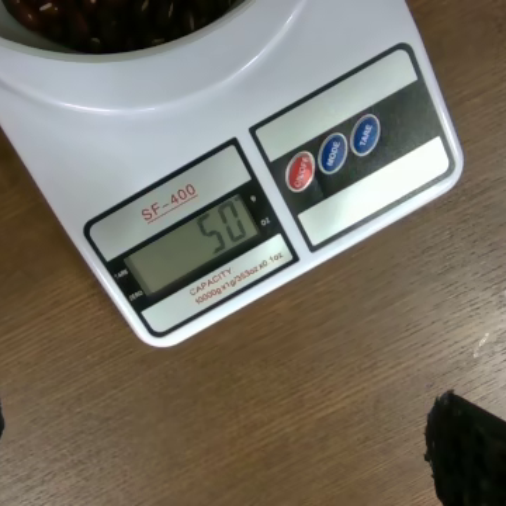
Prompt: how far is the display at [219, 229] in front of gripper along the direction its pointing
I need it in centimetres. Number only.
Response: 9.6

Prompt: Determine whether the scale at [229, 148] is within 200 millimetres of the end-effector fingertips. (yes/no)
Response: Yes.

